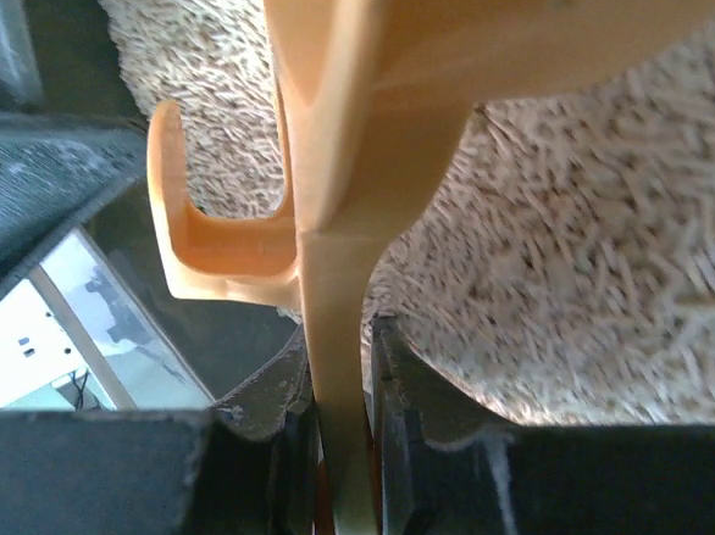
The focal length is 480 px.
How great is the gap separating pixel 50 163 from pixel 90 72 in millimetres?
67

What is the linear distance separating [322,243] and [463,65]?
0.118ft

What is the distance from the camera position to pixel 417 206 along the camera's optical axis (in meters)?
0.079

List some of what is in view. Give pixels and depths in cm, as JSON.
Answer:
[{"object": "handle", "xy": [342, 375], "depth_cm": 9.4}]

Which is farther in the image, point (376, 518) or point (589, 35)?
point (376, 518)

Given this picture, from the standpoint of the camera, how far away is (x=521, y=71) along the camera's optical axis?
64mm

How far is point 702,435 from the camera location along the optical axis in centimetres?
3.4

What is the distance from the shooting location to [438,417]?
0.078 metres

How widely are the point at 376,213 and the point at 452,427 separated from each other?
0.036m

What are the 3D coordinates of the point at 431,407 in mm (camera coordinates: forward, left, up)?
(83, -13, -24)

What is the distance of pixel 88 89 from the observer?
163mm

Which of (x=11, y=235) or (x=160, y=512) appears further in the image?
(x=11, y=235)

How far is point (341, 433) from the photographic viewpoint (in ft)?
0.322

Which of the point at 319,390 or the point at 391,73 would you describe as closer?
the point at 391,73

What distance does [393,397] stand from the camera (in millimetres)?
87

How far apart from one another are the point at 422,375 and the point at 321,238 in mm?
39

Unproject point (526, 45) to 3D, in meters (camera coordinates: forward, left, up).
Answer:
(0.061, -0.022, 0.029)

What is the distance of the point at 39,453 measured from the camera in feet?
0.104
